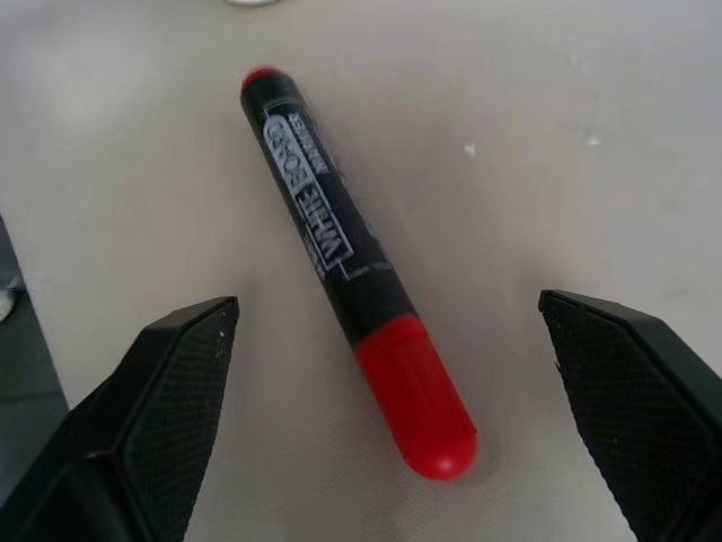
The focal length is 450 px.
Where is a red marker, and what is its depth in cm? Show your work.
Location: (352, 265)
Opposite edges: (323, 288), (388, 258)
Size in pixels = sqrt((388 - 323)^2 + (288 - 258)^2) = 72 px
Real size: about 1.9 cm
Depth = focal length * real size / size in pixels = 450 * 1.9 / 72 = 11.9 cm
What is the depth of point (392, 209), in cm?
14.1
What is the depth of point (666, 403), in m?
0.06
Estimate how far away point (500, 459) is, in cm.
10.4
